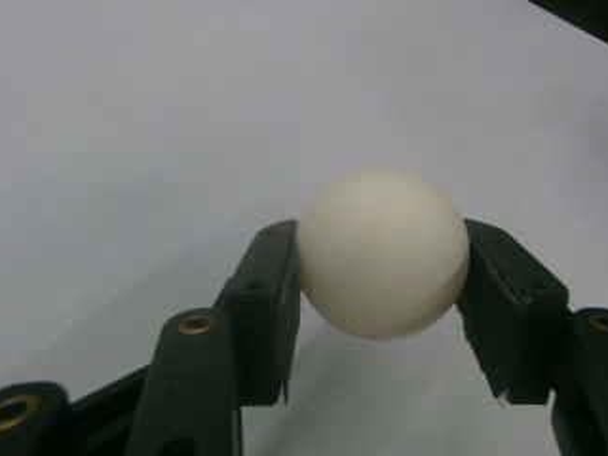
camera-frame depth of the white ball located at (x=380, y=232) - 69 mm
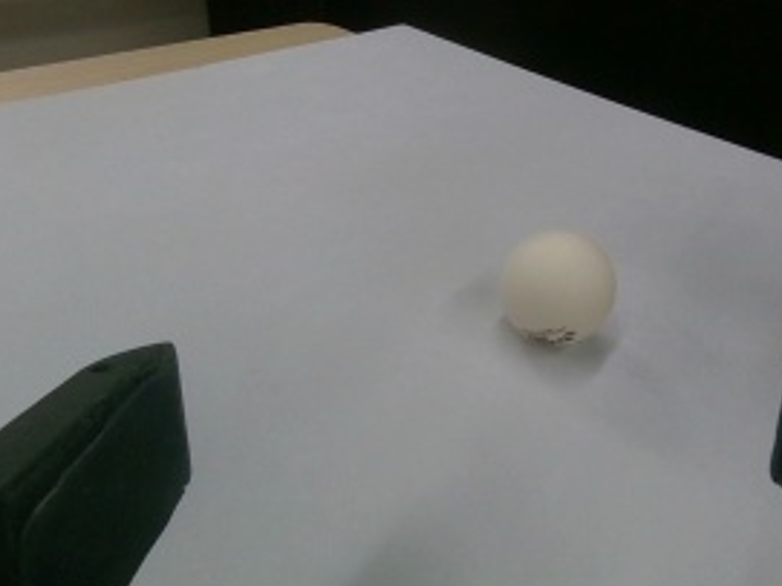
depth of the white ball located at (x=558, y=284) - 205 mm
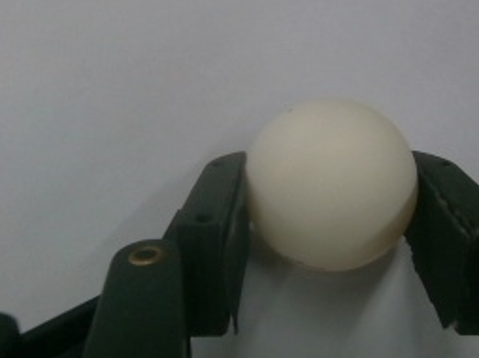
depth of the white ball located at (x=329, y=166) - 69 mm
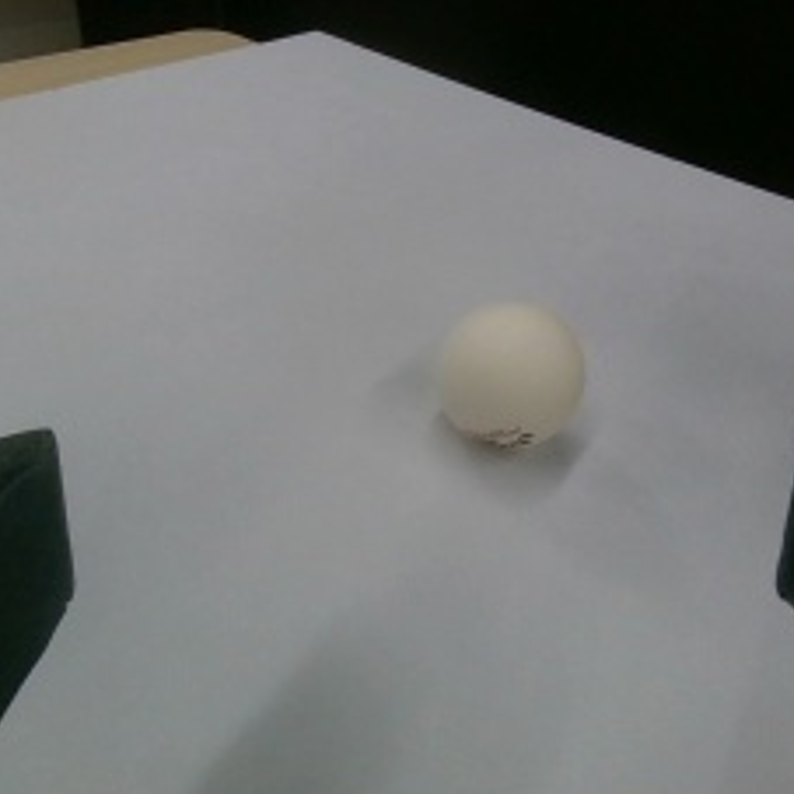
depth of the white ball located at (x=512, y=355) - 193 mm
